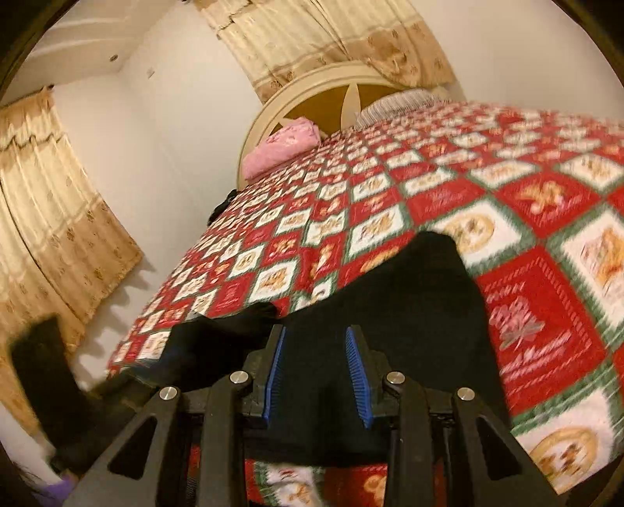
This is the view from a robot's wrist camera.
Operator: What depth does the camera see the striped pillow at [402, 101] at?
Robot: 1.16 metres
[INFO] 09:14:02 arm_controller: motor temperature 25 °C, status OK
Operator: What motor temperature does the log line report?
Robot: 25 °C
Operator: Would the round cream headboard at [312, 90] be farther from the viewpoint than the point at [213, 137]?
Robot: No
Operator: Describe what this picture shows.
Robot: A gripper with two blue-padded jaws is at a piece of black cloth on a bed with a patterned cover, in a bedroom with pale walls and curtains.
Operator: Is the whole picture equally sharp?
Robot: No, the dark shape at the lower left edge is blurred, while the middle of the picture is clearer.
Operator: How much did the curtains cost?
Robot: The photo can't tell us what the curtains cost.
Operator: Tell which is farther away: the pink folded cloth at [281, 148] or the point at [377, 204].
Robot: The pink folded cloth at [281, 148]
